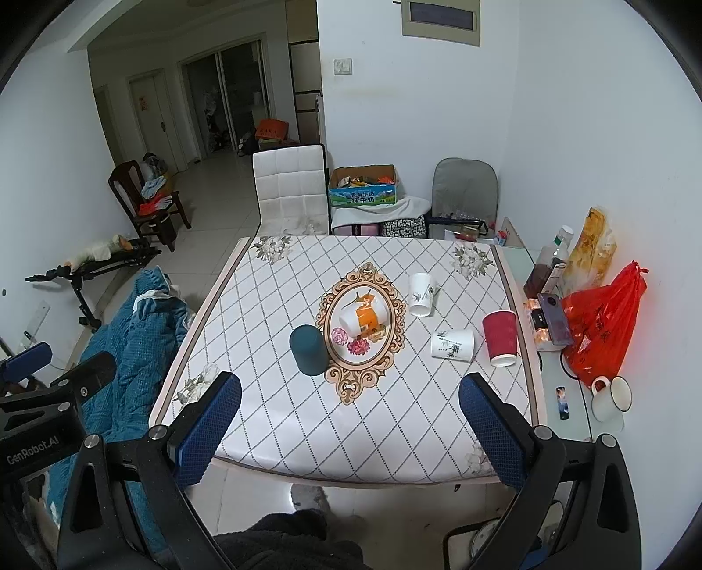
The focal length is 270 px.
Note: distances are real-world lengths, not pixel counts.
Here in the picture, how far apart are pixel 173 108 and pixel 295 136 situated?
7.559 feet

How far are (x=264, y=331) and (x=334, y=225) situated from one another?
853 mm

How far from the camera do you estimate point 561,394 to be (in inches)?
18.65

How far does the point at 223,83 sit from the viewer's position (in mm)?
2903

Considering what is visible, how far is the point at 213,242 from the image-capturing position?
212.3 centimetres

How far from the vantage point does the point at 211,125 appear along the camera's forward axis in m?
3.697

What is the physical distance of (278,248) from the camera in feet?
2.769

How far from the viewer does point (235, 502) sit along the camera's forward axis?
0.884 meters

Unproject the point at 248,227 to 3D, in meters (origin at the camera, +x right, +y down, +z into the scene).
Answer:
(-0.890, -0.622, 2.228)

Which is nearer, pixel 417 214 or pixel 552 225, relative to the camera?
pixel 552 225

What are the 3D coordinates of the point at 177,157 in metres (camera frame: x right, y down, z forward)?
(-2.932, -2.401, 3.472)

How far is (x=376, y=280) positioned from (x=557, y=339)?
1.657ft

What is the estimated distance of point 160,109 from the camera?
2729 mm

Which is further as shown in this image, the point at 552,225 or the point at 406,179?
the point at 406,179

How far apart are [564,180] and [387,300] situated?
2.523ft

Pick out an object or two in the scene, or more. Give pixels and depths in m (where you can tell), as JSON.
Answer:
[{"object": "white enamel mug", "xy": [612, 397]}, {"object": "white chair", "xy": [290, 189], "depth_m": 1.323}, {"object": "red plastic bag", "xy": [603, 325]}]

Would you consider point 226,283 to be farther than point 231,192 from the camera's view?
No

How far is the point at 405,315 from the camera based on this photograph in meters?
0.652
